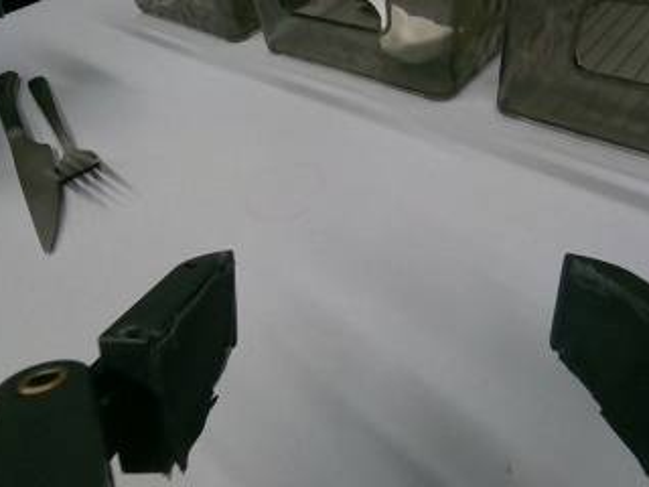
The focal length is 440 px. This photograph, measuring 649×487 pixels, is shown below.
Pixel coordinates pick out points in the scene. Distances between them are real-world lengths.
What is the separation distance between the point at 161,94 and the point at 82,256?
0.442 feet

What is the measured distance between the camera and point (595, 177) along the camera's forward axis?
0.568ft

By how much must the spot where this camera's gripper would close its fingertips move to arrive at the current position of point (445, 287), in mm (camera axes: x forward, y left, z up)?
(45, -28, -7)

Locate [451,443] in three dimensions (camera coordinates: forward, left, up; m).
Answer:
(0.124, -0.036, -0.057)

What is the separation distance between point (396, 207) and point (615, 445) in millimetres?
111

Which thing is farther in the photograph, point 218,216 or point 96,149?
point 96,149

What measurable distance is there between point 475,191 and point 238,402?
12.4 centimetres

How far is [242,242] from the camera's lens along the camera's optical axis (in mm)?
192

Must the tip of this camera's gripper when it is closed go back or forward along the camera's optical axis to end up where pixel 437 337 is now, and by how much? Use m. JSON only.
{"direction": "forward", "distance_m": 0.033}

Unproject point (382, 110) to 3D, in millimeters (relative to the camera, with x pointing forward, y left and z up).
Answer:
(233, -31, 71)

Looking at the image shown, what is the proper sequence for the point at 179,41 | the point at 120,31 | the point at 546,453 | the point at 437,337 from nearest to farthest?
the point at 546,453 → the point at 437,337 → the point at 179,41 → the point at 120,31

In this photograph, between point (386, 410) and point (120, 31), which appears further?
point (120, 31)

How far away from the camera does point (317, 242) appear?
0.18 metres

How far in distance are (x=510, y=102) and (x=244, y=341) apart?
166mm

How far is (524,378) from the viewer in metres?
0.13

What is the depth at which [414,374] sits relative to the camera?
139 mm

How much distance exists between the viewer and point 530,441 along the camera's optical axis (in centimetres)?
11.9

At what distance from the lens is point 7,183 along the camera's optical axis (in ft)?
0.85

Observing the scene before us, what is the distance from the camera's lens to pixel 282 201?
20.3cm

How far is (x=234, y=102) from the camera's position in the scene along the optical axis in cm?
26.8

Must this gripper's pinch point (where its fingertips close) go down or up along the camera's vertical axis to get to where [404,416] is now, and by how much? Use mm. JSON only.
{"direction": "down", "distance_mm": 44}

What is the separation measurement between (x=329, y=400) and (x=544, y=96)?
16.3 cm

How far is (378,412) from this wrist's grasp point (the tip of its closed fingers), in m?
0.05

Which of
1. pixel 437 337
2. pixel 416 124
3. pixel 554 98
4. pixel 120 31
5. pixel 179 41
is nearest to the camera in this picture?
pixel 437 337

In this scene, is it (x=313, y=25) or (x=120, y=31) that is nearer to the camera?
(x=313, y=25)

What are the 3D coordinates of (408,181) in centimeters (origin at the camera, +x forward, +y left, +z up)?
(19.5, -3.8, 2.8)

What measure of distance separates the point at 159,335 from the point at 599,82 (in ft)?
0.63
